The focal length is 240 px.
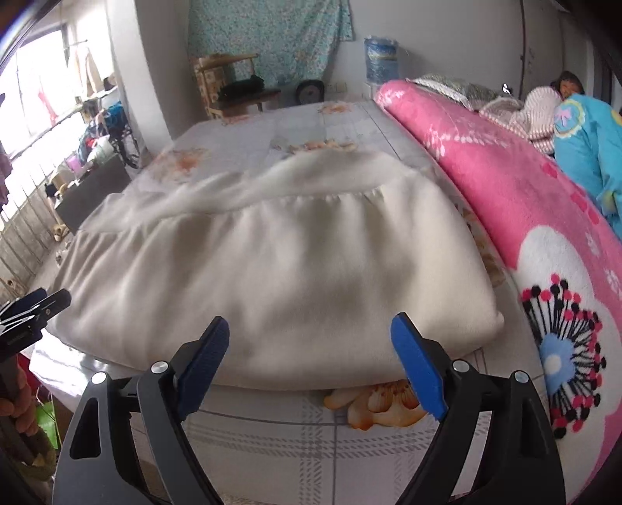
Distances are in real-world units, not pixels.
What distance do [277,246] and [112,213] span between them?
285 mm

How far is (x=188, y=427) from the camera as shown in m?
0.12

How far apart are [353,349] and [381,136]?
0.36m

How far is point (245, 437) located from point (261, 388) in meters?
0.04

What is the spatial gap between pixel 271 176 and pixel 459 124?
371 mm

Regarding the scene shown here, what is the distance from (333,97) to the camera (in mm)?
1693

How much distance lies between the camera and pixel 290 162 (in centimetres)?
25.1

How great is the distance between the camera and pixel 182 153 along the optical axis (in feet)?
1.52

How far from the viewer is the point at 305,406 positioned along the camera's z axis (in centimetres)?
13.1

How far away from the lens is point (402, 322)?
9.8 centimetres

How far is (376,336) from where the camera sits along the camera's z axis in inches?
5.39

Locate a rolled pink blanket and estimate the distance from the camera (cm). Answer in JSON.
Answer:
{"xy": [505, 187], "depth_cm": 20.2}

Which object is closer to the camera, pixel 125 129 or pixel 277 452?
pixel 277 452

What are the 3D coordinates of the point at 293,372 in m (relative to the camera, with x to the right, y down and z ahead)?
(-0.009, 0.069, 0.130)

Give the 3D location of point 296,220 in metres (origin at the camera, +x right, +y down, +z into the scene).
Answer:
(-0.010, -0.029, 0.188)

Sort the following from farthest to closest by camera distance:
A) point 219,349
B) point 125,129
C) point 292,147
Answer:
1. point 125,129
2. point 292,147
3. point 219,349

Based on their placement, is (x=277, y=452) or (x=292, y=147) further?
(x=292, y=147)

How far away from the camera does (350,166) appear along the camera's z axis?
25.0cm
